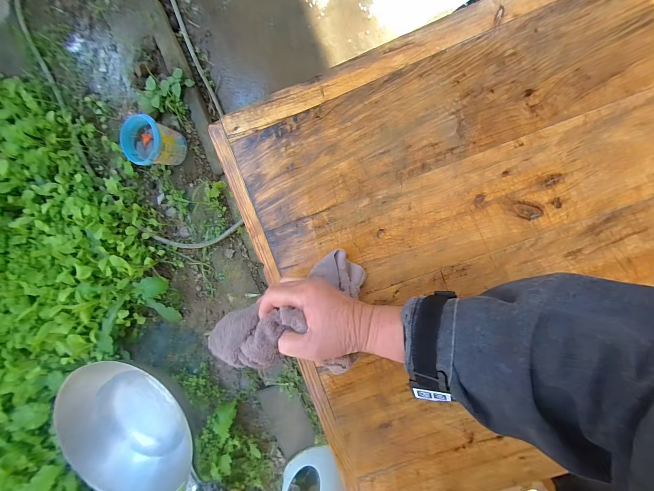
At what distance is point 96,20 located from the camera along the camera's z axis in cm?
99.8

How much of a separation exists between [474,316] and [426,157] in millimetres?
222

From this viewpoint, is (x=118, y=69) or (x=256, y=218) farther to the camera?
(x=118, y=69)

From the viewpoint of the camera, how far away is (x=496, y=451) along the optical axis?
39.2 centimetres

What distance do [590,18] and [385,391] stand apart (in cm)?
55.7

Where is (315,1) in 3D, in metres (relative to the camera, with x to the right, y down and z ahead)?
(-0.039, -0.818, 0.948)

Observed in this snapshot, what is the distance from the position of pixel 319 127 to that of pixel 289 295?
23.6cm

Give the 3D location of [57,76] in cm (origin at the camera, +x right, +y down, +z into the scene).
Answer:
(-95.4, -60.0, 100.2)

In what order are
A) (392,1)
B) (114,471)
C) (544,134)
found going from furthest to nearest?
(392,1), (114,471), (544,134)

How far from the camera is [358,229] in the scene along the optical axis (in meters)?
0.389

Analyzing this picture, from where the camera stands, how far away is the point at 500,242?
0.375 meters

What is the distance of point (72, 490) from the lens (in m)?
1.032

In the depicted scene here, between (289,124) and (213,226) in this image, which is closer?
(289,124)

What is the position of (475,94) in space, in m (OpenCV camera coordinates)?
(0.193, -0.196, 0.369)

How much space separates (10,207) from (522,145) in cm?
146.3

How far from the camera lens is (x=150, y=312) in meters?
1.016

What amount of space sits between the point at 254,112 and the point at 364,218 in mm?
215

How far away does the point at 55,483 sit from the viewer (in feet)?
3.188

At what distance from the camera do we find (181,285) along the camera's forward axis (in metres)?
1.016

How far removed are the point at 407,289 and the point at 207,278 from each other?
32.32 inches

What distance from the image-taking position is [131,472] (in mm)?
420

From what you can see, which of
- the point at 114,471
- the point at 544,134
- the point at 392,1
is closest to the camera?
the point at 544,134

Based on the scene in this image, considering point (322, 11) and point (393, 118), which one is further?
point (322, 11)
